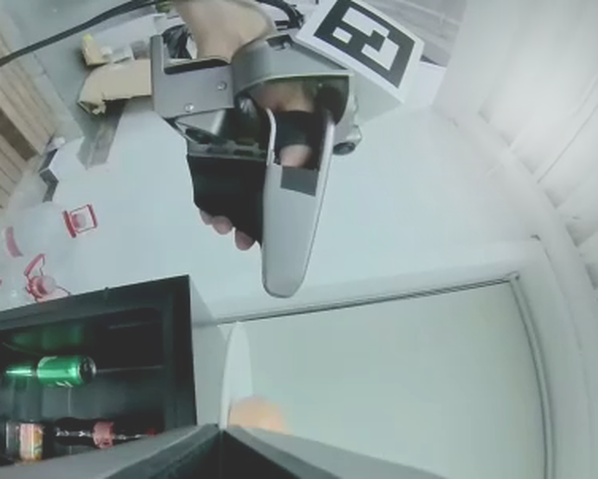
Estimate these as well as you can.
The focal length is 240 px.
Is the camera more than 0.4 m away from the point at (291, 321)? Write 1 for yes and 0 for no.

1

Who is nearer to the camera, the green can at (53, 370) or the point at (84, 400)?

the green can at (53, 370)

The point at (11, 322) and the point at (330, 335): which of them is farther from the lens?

the point at (330, 335)

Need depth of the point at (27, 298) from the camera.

roughly 0.406 m

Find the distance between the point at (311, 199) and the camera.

roughly 0.130 m

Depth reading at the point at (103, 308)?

roughly 0.211 m

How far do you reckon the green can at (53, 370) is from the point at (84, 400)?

roughly 0.158 m

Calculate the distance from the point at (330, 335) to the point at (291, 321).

roughly 0.160 m

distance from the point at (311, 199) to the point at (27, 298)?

roughly 0.859 m

